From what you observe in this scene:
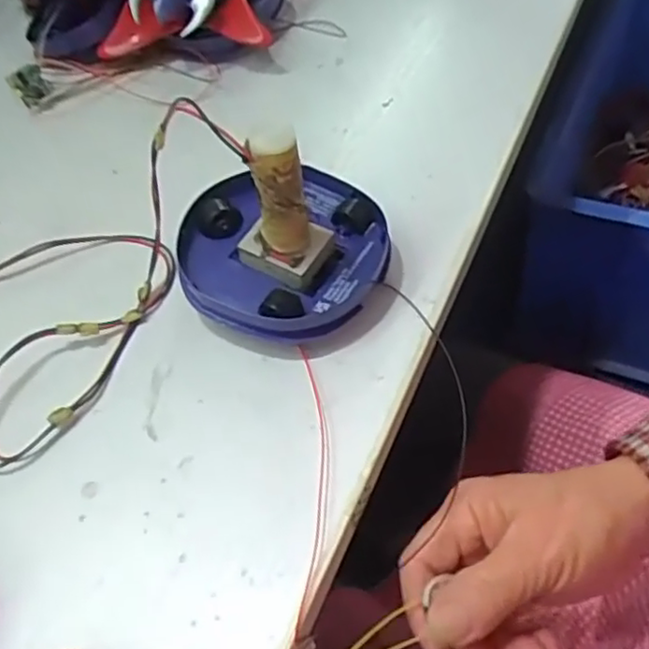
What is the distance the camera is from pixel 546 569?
277 mm

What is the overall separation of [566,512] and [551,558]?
22mm

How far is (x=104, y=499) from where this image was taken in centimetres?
30.8

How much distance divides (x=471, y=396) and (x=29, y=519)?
14.12 inches

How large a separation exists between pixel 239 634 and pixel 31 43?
1.503 feet

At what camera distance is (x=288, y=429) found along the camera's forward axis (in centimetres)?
32.3

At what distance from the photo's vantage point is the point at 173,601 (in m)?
0.279

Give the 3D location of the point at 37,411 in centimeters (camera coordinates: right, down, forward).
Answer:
(-14.5, 4.4, 34.0)

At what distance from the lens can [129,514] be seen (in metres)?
0.303

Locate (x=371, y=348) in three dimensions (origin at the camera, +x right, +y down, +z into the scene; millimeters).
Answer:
(24, 12, 341)

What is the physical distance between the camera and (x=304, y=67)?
503mm

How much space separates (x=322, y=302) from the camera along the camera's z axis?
342mm

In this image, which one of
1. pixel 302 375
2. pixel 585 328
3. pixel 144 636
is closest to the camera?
pixel 144 636

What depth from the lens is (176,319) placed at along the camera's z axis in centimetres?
35.9

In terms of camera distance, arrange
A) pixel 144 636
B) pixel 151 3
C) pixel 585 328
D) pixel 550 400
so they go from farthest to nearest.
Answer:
pixel 585 328
pixel 550 400
pixel 151 3
pixel 144 636

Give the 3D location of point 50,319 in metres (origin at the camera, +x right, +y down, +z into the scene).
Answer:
(-0.163, -0.003, 0.398)

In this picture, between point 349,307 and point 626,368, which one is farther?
point 626,368

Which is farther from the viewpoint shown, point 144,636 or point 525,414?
point 525,414

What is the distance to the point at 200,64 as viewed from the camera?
0.498 meters

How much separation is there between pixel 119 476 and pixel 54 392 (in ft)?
0.209

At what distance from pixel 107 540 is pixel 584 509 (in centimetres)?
20.8

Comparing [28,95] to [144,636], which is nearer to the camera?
[144,636]

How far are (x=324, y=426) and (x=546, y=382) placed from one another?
0.966 ft
